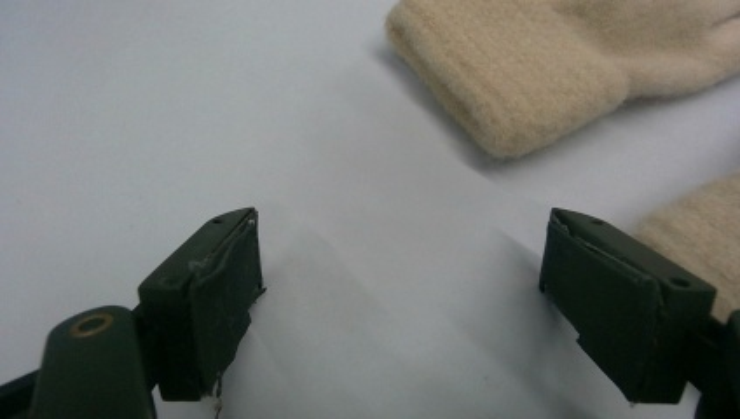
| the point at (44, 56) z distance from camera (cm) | 15.1 |
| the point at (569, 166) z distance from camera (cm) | 13.0 |
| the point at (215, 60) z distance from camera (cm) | 15.1 |
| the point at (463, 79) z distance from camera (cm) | 12.4 |
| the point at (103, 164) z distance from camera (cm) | 12.7 |
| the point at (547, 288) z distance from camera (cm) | 10.5 |
